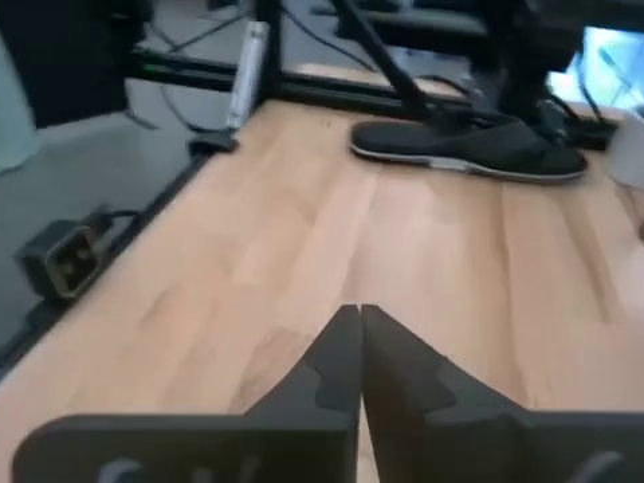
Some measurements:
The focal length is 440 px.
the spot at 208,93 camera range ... 69 cm
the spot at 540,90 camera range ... 57 cm
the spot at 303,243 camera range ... 41 cm
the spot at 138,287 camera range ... 35 cm
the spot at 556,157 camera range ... 52 cm
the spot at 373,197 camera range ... 47 cm
